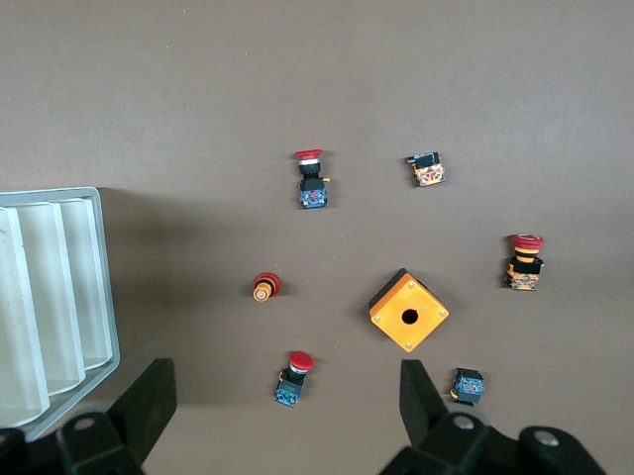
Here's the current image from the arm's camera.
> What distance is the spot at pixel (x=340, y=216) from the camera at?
The camera is 54.8 centimeters from the spot at pixel (x=340, y=216).
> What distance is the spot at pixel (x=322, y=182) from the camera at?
The camera is 51.5 centimeters from the spot at pixel (x=322, y=182).
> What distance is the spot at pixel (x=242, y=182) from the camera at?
The camera is 54.7 centimeters from the spot at pixel (x=242, y=182).
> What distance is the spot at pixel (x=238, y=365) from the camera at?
The camera is 60.1 centimeters from the spot at pixel (x=238, y=365).
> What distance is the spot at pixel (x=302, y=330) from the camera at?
The camera is 58.4 centimeters from the spot at pixel (x=302, y=330).
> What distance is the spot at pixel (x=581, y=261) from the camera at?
The camera is 54.3 centimeters from the spot at pixel (x=581, y=261).
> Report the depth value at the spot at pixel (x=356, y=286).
I'd estimate 56.7 centimeters.
